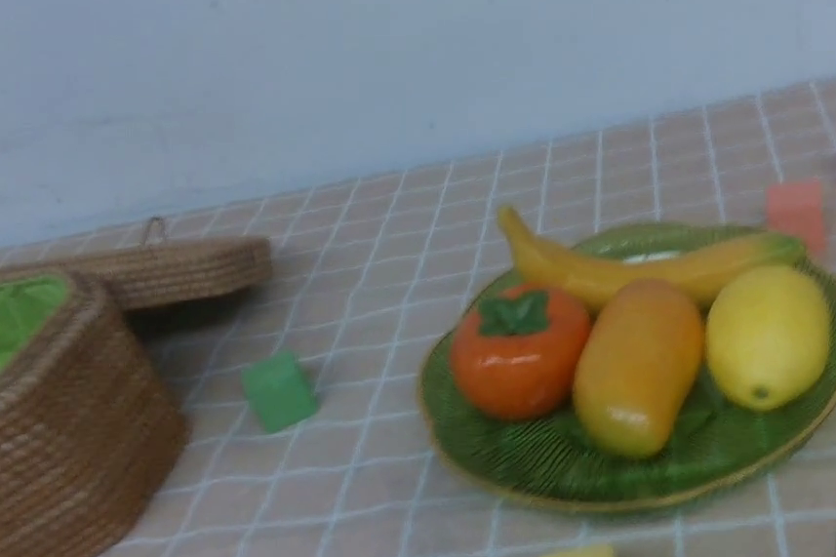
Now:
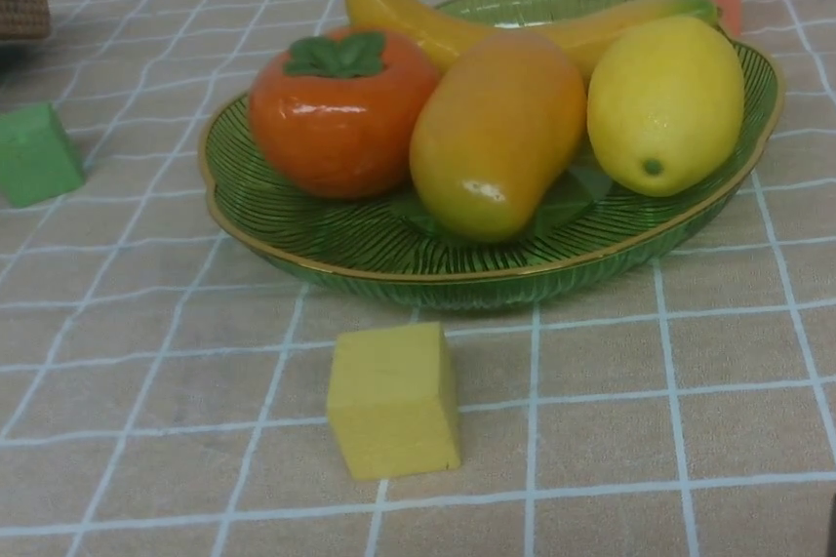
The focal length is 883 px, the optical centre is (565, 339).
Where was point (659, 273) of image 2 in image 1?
[772, 477]
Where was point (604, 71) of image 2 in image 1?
[713, 319]
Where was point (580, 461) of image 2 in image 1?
out of view
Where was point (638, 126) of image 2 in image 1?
[747, 363]
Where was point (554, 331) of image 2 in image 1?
[693, 533]
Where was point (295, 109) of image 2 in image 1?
[487, 362]
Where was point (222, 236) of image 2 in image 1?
[431, 454]
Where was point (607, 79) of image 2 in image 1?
[716, 326]
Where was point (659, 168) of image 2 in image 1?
[766, 393]
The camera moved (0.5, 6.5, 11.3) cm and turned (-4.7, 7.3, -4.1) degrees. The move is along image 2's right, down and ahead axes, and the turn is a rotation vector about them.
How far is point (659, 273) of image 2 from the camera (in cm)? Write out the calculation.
Same point in image 1: (772, 477)
Lens distortion: small
Corrected for the turn = (772, 477) rotated by (4.7, -7.3, 4.1) degrees = (647, 411)
Disparity in y = 411 - 273 = 138 px
Pixels from centre = 411 - 339 = 72 px
Depth = (focal length * move down - pixels from centre * move ahead) / disparity = (883 * 6.5 - 72 * 11.3) / 138 = (5739.5 - 813.6) / 138 = 4925.9 / 138 = 35.7 cm
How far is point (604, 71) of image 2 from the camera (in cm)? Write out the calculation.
Same point in image 1: (713, 319)
Lens distortion: small
Corrected for the turn = (713, 319) rotated by (4.7, -7.3, 4.1) degrees = (603, 254)
Disparity in y = 254 - 71 = 183 px
Pixels from centre = 254 - 339 = -85 px
Depth = (focal length * move down - pixels from centre * move ahead) / disparity = (883 * 6.5 - (-85) * 11.3) / 183 = (5739.5 - (-960.5)) / 183 = 6700 / 183 = 36.6 cm
